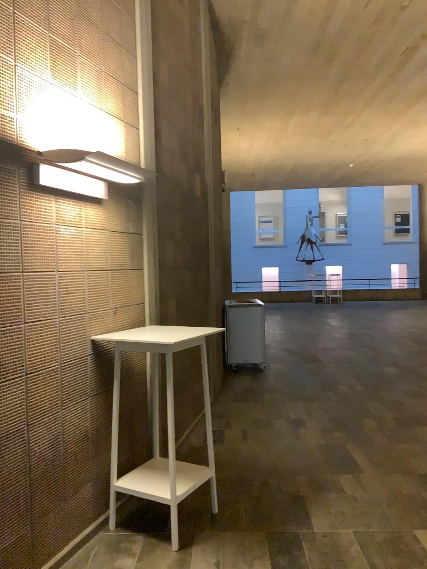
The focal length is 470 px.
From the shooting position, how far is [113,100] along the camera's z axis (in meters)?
3.10

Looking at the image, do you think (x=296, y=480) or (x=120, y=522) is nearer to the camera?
(x=120, y=522)

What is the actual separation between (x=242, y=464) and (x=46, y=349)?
6.47 ft

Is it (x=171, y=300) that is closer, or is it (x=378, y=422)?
(x=171, y=300)

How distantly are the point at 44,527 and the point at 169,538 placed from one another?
2.25 feet

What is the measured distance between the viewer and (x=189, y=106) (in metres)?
4.71

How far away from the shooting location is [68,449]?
2.63 m

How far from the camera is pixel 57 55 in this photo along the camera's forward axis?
8.47ft

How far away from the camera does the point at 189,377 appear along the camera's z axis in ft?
14.5

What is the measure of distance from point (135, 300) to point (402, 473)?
92.4 inches

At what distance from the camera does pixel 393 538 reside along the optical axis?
2676mm

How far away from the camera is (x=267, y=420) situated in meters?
4.70

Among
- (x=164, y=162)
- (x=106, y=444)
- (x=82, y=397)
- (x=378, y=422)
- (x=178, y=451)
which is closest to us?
(x=82, y=397)

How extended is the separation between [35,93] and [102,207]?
0.78m

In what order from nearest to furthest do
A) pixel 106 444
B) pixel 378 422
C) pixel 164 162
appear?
1. pixel 106 444
2. pixel 164 162
3. pixel 378 422

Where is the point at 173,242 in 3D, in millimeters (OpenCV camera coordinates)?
(-354, -326, 4277)

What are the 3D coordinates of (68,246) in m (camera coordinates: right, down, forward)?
(-0.81, -0.18, 2.66)

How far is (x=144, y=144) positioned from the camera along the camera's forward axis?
345 centimetres

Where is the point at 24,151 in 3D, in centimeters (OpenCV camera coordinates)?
(-90, -61, 226)

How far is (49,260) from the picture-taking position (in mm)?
2496

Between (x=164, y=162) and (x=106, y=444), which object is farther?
(x=164, y=162)

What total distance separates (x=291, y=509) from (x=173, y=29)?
4.02m

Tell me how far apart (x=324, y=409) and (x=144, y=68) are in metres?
3.70
